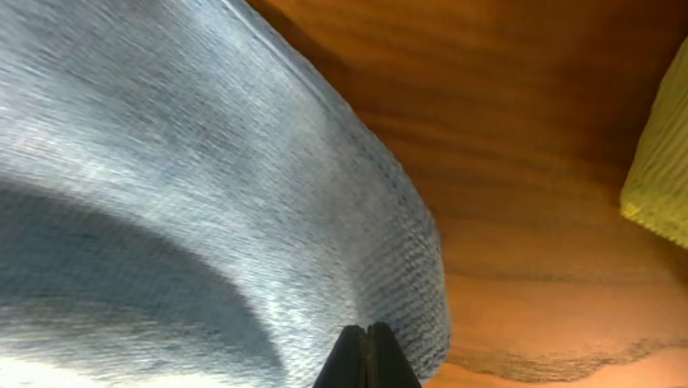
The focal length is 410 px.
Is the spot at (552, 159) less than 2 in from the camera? No.
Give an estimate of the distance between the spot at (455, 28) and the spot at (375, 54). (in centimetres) 2.2 cm.
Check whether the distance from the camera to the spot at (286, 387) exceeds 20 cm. No.
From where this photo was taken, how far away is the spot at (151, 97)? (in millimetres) 100 mm.
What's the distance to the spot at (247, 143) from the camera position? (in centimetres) 10.4 cm.
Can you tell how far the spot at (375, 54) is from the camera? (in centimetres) 10.3 cm.
